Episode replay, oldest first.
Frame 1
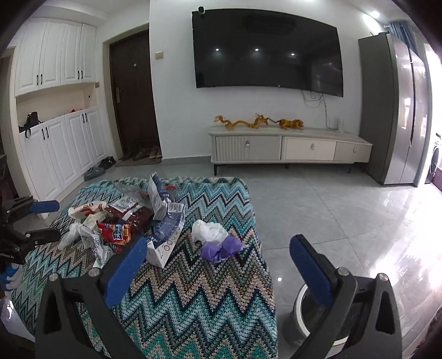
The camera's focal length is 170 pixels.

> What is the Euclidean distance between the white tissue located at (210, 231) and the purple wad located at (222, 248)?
4.9 centimeters
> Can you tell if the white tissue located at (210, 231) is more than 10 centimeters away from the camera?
Yes
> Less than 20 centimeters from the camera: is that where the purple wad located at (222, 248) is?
No
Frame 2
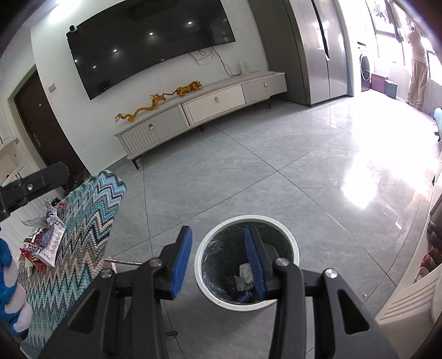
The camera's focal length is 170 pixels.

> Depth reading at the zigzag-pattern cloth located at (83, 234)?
25.0 centimeters
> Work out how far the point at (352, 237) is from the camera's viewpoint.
51.1 centimeters
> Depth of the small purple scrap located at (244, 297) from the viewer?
43.0 centimeters
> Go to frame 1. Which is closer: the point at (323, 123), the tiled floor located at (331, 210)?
The tiled floor located at (331, 210)
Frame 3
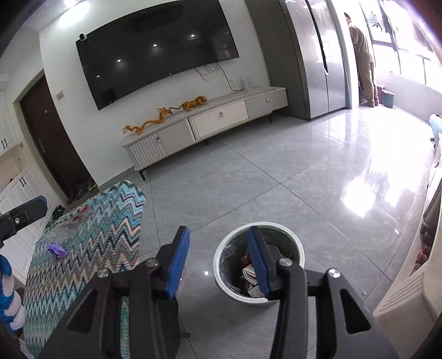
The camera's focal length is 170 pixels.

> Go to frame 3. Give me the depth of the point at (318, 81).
134.6 centimeters
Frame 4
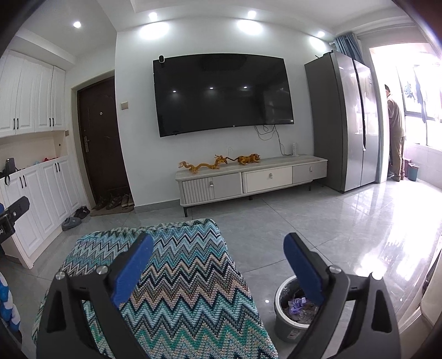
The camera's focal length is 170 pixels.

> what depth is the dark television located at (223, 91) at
159.2 centimeters
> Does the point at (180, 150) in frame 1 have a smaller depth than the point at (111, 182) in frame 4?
Yes
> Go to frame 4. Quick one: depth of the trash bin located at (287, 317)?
37.2 centimeters
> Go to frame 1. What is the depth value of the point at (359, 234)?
77.6 centimeters
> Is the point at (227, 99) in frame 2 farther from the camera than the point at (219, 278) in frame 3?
Yes
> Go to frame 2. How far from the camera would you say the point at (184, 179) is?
111.4 centimeters
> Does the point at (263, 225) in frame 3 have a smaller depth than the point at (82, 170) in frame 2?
Yes
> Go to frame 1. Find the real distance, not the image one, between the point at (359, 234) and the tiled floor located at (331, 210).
29.3 centimeters
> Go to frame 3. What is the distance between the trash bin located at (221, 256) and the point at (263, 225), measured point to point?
15.4 centimeters
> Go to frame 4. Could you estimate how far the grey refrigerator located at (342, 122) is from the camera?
142.7 centimeters
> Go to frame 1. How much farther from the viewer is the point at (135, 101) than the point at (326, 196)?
88.7 centimeters
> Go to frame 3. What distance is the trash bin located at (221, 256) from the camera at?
45.4 centimeters
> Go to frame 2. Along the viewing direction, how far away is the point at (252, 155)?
109.7 centimeters
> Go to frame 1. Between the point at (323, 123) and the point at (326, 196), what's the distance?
89.4 centimeters
